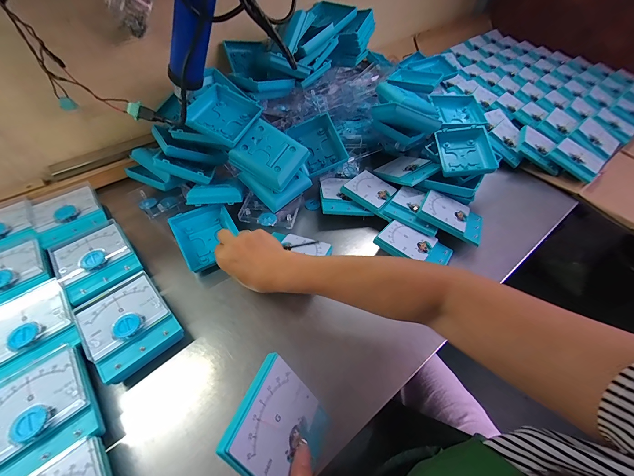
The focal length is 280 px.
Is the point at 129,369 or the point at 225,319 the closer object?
the point at 129,369

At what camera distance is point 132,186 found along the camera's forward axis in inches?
22.84

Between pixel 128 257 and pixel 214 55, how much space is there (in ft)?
1.525

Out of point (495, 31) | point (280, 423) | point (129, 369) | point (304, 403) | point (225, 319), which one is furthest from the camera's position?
point (495, 31)

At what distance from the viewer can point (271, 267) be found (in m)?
0.358

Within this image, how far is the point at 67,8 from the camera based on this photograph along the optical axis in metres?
0.461

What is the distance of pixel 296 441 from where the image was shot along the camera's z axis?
11.00 inches

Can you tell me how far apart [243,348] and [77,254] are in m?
0.305

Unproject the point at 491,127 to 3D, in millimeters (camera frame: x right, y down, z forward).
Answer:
(428, -270, 694)

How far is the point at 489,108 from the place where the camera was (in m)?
0.757

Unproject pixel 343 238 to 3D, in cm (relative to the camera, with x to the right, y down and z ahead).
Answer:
(4.8, 0.1, 51.3)

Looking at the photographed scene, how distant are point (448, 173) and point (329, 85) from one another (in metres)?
0.376

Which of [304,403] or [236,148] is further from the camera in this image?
[236,148]

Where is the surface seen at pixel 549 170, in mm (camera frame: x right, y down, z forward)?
(504, -147, 613)

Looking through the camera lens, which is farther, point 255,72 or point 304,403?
point 255,72

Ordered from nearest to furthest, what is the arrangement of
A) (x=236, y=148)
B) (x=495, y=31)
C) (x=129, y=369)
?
1. (x=129, y=369)
2. (x=236, y=148)
3. (x=495, y=31)

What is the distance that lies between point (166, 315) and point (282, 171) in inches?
11.15

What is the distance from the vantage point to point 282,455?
0.264 m

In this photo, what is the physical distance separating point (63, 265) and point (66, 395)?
199 mm

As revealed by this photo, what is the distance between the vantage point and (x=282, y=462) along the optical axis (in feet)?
0.856

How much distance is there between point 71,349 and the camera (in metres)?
0.352

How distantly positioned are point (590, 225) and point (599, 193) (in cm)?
56.5

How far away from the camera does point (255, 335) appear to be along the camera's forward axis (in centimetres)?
39.9
